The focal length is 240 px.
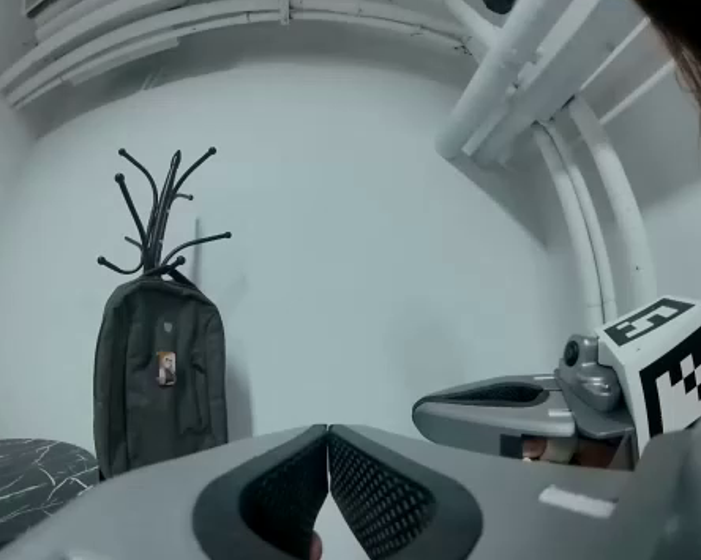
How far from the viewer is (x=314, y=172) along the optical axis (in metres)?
0.961

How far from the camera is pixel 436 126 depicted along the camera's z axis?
1188 mm

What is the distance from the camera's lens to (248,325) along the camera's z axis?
0.743 metres

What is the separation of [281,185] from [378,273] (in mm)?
521

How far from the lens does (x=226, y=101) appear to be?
3.388 ft

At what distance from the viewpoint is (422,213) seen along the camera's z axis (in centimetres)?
98.9

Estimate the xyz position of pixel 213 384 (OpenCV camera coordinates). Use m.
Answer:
(-0.331, 0.248, 0.486)

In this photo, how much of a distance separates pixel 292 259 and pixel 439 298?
0.568m

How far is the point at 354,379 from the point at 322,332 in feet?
0.635

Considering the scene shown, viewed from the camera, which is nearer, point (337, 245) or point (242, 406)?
point (242, 406)

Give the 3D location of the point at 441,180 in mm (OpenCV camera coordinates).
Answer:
(422, -467, 1066)

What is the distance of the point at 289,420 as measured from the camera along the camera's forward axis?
0.676 metres

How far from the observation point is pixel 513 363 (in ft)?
2.870

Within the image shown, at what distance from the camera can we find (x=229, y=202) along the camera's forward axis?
0.862 m

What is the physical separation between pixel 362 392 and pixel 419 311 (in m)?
0.356

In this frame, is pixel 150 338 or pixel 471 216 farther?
pixel 471 216

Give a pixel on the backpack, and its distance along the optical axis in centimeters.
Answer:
(158, 373), 37.1 centimeters
